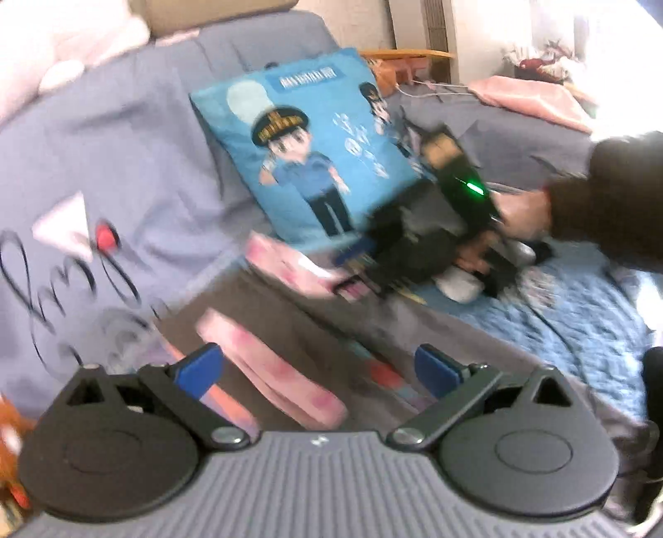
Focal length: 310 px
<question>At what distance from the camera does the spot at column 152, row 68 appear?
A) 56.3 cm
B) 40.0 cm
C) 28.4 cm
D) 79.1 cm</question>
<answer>B</answer>
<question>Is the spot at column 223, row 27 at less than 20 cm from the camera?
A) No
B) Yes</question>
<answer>A</answer>
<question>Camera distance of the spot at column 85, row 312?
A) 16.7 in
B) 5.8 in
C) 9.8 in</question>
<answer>A</answer>
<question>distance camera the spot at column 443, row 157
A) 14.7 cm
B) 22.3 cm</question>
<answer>B</answer>
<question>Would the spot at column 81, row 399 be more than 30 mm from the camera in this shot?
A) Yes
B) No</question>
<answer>A</answer>
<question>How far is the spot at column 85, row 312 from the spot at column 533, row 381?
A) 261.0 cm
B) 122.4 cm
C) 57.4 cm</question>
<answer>C</answer>
